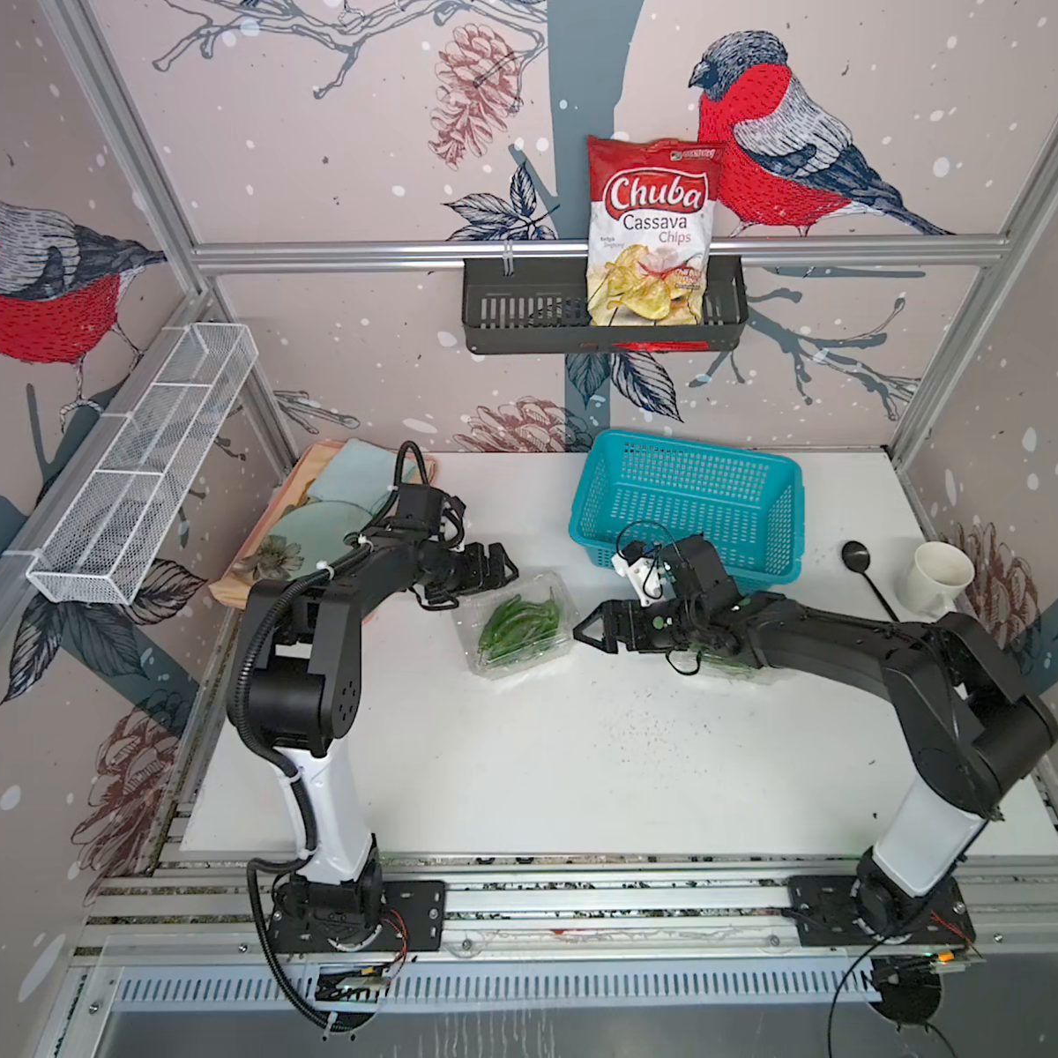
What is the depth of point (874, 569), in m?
1.07
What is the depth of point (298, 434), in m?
1.23
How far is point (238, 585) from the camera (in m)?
1.02
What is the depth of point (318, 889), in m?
0.64
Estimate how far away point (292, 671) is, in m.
0.53
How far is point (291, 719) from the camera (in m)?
0.51
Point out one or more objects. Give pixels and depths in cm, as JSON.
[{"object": "black metal spoon", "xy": [853, 554], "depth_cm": 105.4}]
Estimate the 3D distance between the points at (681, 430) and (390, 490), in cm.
61.9
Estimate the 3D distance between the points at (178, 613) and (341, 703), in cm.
54.9
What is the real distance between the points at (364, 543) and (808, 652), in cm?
45.6
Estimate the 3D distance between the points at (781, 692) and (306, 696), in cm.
66.9
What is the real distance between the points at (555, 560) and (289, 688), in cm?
59.3
